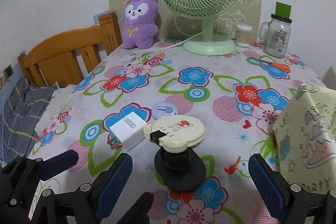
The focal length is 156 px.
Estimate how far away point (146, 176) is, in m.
0.176
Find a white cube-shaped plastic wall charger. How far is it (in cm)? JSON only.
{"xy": [127, 133], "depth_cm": 19.5}
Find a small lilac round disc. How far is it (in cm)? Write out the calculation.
Position in the image: (164, 110)
Endpoints: (151, 112), (176, 106)
Span in pixels = √((176 - 151)² + (112 - 106)²) = 26 px
Actual span ≈ 4.1 cm
Distance from the camera = focal length · actual span / span in pixels = 156 · 4.1 / 26 = 24.6 cm
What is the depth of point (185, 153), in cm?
17.4
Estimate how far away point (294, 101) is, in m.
0.151
